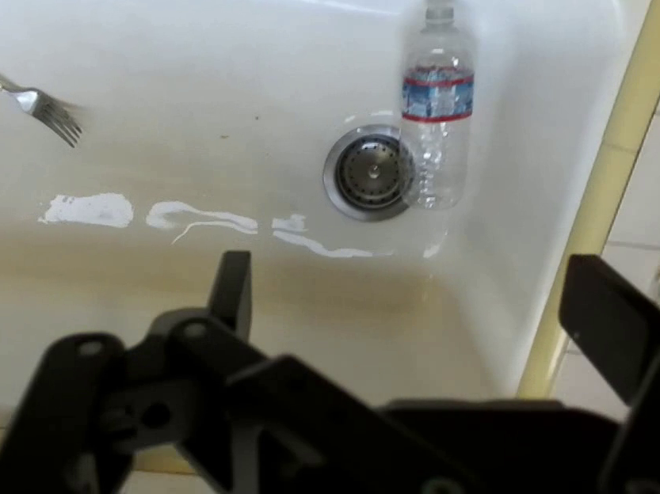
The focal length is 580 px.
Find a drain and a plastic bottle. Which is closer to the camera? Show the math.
Drain: pixel (362, 176), depth ≈ 62.7 cm
Plastic bottle: pixel (439, 59), depth ≈ 53.7 cm
Compare the depths: 53.7 < 62.7
Closer to the camera: plastic bottle
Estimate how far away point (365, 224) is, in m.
0.65
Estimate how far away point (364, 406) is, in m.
0.09
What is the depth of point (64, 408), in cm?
9.2
